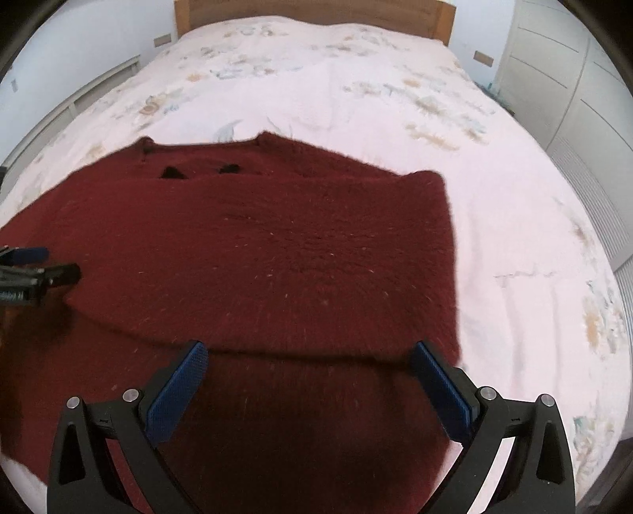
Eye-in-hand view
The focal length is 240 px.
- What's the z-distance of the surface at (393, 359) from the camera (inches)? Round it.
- Approximately 5 in.
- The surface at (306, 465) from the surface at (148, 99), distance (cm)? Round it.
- Approximately 71 cm.
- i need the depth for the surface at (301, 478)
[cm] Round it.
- Approximately 10 cm.
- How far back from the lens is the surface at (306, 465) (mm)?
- Approximately 103 mm.
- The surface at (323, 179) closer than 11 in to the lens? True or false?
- True.
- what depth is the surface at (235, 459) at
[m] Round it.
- Approximately 0.10 m.
